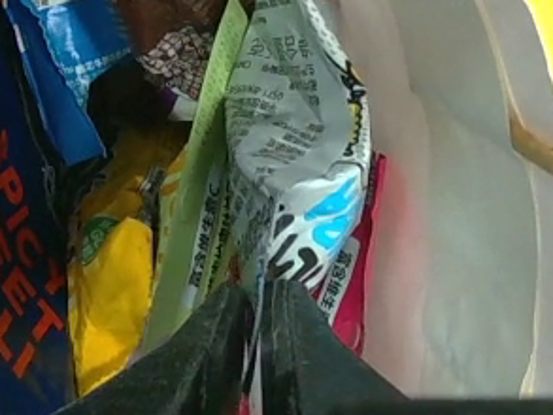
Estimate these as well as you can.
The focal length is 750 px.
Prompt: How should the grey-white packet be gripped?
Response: Pinch it gently and lift slowly, since its wrapper looks thin and crinkly and it is tucked among other packets.

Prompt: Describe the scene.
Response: Several colourful, printed packets are crowded together beside a pale, smooth surface. Dark gripper fingers reach in from the bottom edge. The packaging includes blue, yellow, green, white and pinkish-red areas.

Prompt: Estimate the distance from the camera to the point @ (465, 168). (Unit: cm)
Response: 14 centimeters

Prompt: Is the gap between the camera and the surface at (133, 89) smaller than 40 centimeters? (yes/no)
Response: yes

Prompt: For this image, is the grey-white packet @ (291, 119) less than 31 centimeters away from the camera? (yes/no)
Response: yes

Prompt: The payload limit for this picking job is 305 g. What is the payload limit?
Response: The payload limit is 305 g.

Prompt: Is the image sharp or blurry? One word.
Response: Blurry

